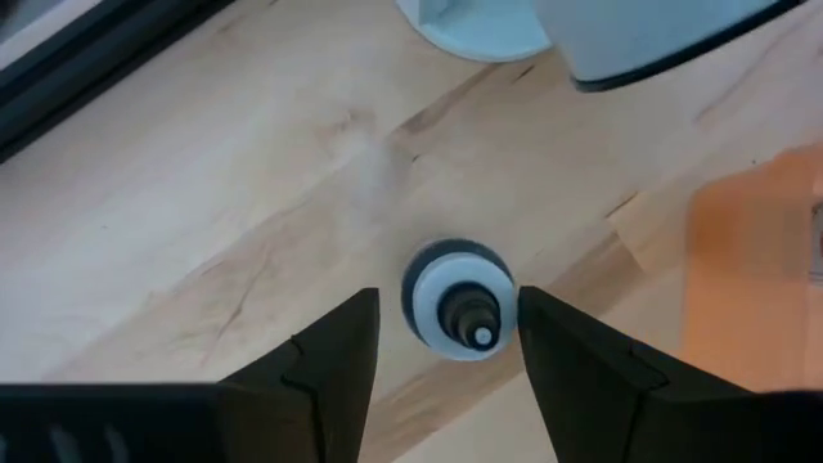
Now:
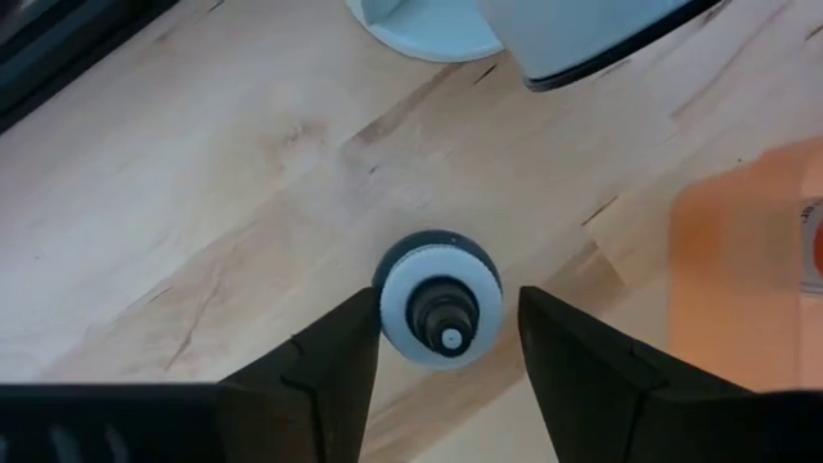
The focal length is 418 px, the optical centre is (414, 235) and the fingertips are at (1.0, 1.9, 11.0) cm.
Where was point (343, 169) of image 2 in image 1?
[388, 155]
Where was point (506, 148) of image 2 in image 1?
[539, 143]
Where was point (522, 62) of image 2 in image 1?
[573, 64]
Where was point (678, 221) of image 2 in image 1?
[695, 217]
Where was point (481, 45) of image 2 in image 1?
[521, 48]
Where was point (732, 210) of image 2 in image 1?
[748, 206]
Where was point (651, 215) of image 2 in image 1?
[671, 208]
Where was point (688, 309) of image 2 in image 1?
[703, 296]
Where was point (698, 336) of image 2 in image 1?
[712, 321]
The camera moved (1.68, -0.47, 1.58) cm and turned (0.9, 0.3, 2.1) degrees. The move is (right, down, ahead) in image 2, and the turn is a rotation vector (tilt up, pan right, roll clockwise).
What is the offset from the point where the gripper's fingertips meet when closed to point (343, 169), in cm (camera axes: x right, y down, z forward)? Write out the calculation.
In image 1: (388, 155)
Lens distortion: small
With the camera's turn undone = (388, 155) rotated by (-0.9, -0.3, -2.1) degrees = (383, 163)
Parallax in x = 383 - 343 = 40 px
Pixels from centre = 383 - 414 = -31 px
Depth = (focal length * move right - pixels from centre * move ahead) / parallax = (418 * 1.68 - (-31) * 1.58) / 40 = (702.24 - (-48.98)) / 40 = 751.22 / 40 = 18.8 cm
Right of the camera = (x - centre x) * depth / focal length = (343 - 414) * 18.8 / 418 = -3.2 cm
Down from the camera = (y - centre y) * depth / focal length = (169 - 235) * 18.8 / 418 = -3.0 cm
Offset = (right, down, depth) - fingertips = (-3.2, -3.0, 18.8) - (1.0, 1.9, 11.0) = (-4.2, -4.9, 7.8) cm
Would the fingertips close on that exact spot? no
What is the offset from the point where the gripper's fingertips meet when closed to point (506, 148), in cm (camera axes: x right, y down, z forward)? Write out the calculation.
In image 1: (539, 143)
Lens distortion: small
With the camera's turn undone = (539, 143) rotated by (-0.9, -0.3, -2.1) degrees = (533, 146)
Parallax in x = 533 - 506 = 27 px
Pixels from centre = 533 - 414 = 119 px
Depth = (focal length * move right - pixels from centre * move ahead) / parallax = (418 * 1.68 - 119 * 1.58) / 27 = (702.24 - 188.02) / 27 = 514.22 / 27 = 19.0 cm
Right of the camera = (x - centre x) * depth / focal length = (506 - 414) * 19.0 / 418 = 4.2 cm
Down from the camera = (y - centre y) * depth / focal length = (148 - 235) * 19.0 / 418 = -4.0 cm
Offset = (right, down, depth) - fingertips = (4.2, -4.0, 19.0) - (1.0, 1.9, 11.0) = (3.2, -5.9, 8.0) cm
Would the fingertips close on that exact spot? no
